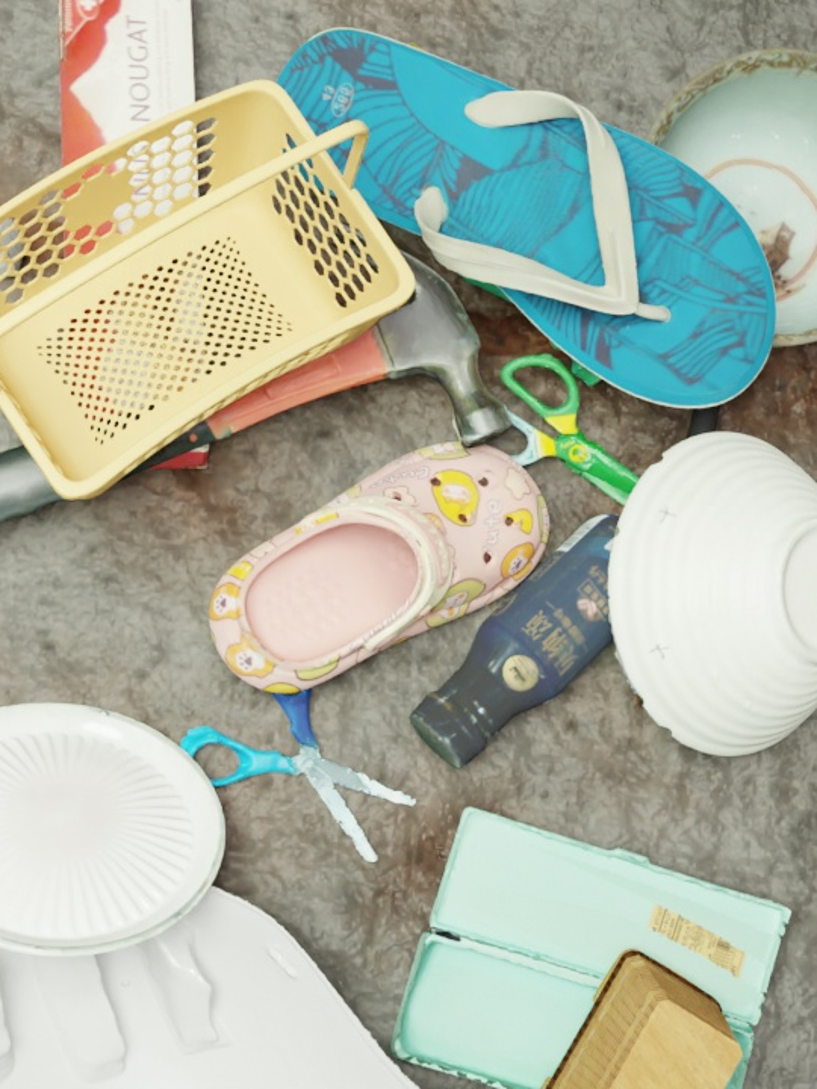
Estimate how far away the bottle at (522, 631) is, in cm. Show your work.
Edges: (411, 724), (618, 517)
True size parallel to the image plane ≈ 15.6 cm
Size in the image = sqrt((618 - 411)^2 + (724 - 517)^2) = 293 px
Focal length ≈ 1390 px
Depth = focal length * true size / size in the image = 1390 * 15.6 / 293 = 74.0 cm
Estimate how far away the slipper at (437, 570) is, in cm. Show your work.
Edges: (214, 647), (538, 487)
True size parallel to the image plane ≈ 18.7 cm
Size in the image = sqrt((538 - 214)^2 + (647 - 487)^2) = 361 px
Depth = focal length * true size / size in the image = 1390 * 18.7 / 361 = 72.0 cm
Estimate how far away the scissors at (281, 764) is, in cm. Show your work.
Edges: (182, 739), (413, 805)
True size parallel to the image plane ≈ 12.7 cm
Size in the image = sqrt((413 - 182)^2 + (805 - 739)^2) = 240 px
Depth = focal length * true size / size in the image = 1390 * 12.7 / 240 = 73.6 cm
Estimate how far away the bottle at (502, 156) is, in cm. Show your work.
Edges: (446, 61), (574, 376)
True size parallel to the image plane ≈ 18.9 cm
Size in the image = sqrt((574 - 446)^2 + (376 - 61)^2) = 340 px
Depth = focal length * true size / size in the image = 1390 * 18.9 / 340 = 77.3 cm
